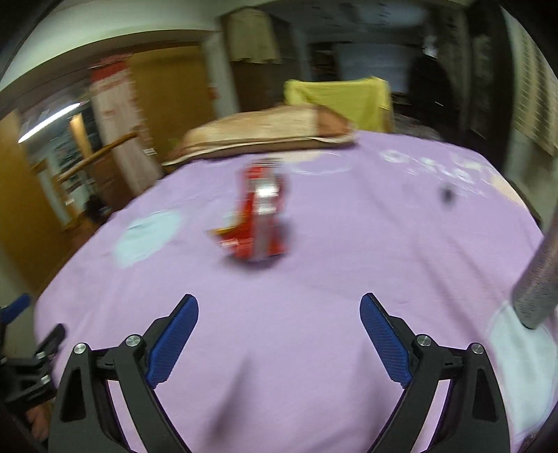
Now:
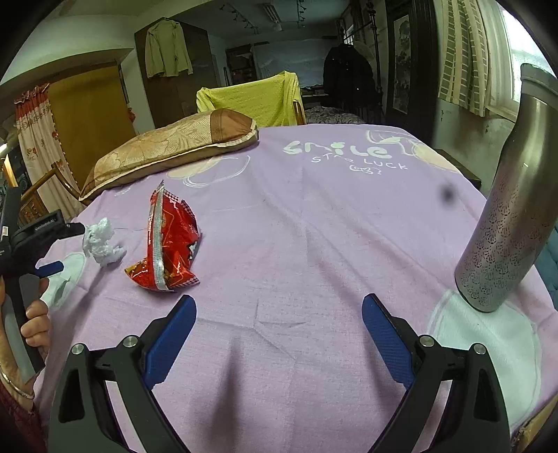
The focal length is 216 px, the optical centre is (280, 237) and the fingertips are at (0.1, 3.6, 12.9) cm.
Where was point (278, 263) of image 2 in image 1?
[388, 255]
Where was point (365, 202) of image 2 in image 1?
[453, 218]
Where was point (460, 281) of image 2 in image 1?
[515, 296]
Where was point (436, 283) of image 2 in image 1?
[499, 293]
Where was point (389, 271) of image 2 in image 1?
[469, 277]
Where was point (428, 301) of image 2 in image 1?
[491, 306]
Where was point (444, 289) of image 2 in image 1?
[504, 299]
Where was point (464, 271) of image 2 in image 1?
[519, 289]
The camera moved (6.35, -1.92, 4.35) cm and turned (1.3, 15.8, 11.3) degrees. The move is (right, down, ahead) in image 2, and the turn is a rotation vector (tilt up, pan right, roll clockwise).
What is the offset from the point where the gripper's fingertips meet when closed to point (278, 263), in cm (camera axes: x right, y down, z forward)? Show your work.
In image 1: (388, 255)
Lens distortion: too large to triangulate
Depth ≈ 20.6 cm
Right of the camera = (x - centre x) * depth / focal length = (278 - 280) * 20.6 / 216 = -0.2 cm
Down from the camera = (y - centre y) * depth / focal length = (263 - 237) * 20.6 / 216 = 2.5 cm
From the fingertips = (right, down, depth) - fingertips = (-0.2, 2.5, 20.6) - (0.1, 3.6, 12.9) = (-0.3, -1.1, 7.7) cm
Between the fingers? no
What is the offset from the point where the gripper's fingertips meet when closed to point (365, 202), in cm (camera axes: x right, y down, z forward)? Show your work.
In image 1: (453, 218)
Lens distortion: too large to triangulate
Depth ≈ 26.1 cm
Right of the camera ≈ 10.9 cm
Down from the camera ≈ -4.5 cm
From the fingertips = (right, down, depth) - fingertips = (10.9, -4.5, 26.1) - (0.1, 3.6, 12.9) = (10.8, -8.1, 13.2) cm
Between the fingers? no
